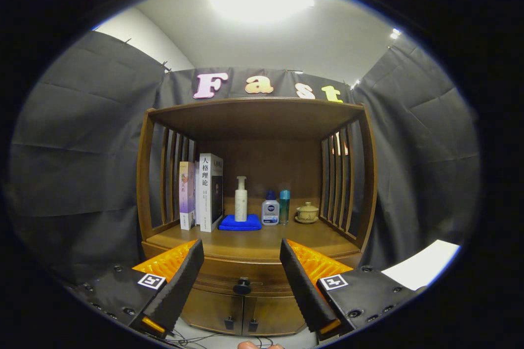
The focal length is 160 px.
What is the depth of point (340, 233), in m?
0.395
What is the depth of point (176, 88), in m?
1.147
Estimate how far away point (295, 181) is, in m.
0.629
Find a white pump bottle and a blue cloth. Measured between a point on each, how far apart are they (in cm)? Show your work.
White pump bottle: at (241, 192), depth ≈ 54.9 cm
Blue cloth: at (252, 224), depth ≈ 49.0 cm
Difference in the image plane ≈ 11.7 cm
Depth difference = 54.9 - 49.0 = 5.9 cm
Distance = √(difference in the image plane² + depth difference²) = √(11.7² + 5.9²) = 13.1 cm
